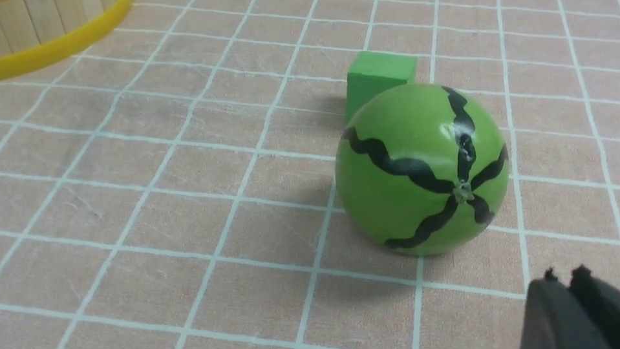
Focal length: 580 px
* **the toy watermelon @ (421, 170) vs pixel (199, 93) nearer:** The toy watermelon @ (421, 170).
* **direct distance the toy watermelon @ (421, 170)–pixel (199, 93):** 20 centimeters.
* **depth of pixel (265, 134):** 35 centimeters.
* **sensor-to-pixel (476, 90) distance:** 38 centimeters.
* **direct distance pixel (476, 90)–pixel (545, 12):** 12 centimeters.
